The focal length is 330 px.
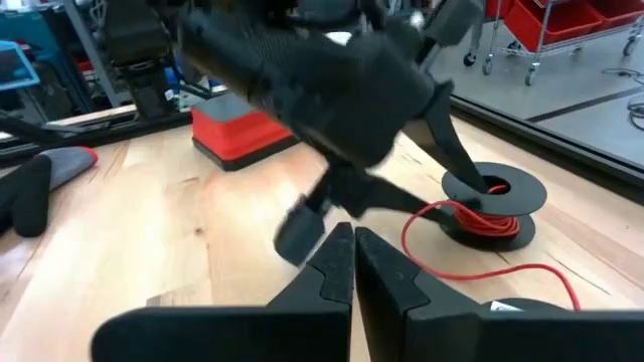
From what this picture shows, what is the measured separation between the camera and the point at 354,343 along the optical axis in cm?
18.0

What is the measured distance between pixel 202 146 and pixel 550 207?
1.180ft

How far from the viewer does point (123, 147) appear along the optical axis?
0.446 meters

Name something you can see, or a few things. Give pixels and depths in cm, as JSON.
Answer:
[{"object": "spool", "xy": [494, 201], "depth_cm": 20.6}]

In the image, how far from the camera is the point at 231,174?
1.157ft

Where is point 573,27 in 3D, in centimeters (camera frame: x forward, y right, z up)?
(243.8, 188.5, 117.3)

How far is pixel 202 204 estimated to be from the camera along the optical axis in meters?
0.311

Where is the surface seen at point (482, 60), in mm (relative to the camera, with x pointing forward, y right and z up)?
(3009, 1477, 1135)

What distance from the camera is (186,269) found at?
241mm

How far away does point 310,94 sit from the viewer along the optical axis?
13.5 centimetres

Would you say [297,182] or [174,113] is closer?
[297,182]

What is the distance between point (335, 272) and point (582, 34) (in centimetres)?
334.5

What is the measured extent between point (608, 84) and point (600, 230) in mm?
2878

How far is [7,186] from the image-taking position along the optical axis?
332 millimetres

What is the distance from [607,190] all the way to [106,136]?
22.71 inches

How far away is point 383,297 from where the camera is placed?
0.234ft

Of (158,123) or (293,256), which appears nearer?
(293,256)

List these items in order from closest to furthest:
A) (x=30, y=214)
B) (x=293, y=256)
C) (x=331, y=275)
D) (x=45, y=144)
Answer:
(x=331, y=275), (x=293, y=256), (x=30, y=214), (x=45, y=144)
